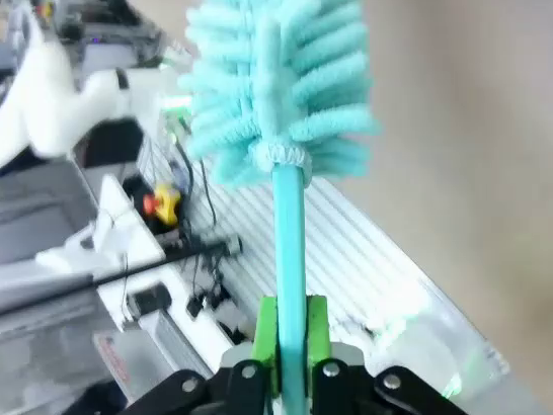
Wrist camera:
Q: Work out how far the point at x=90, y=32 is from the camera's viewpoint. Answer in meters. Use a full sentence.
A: From where the picture was taken, the point at x=90, y=32 is about 1.867 m away.
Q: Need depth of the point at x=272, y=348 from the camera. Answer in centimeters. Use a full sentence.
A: The distance between the lens and the point at x=272, y=348 is 11.3 cm.
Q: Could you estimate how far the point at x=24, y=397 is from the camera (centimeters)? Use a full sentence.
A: Looking through the camera, the point at x=24, y=397 is about 252.0 cm away.
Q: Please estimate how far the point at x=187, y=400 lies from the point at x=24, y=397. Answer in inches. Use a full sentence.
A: The distance of the point at x=187, y=400 from the point at x=24, y=397 is about 148.8 in.
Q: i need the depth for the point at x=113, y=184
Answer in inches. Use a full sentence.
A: In camera coordinates, the point at x=113, y=184 has a depth of 40.6 in.
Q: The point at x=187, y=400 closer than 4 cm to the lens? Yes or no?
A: No.
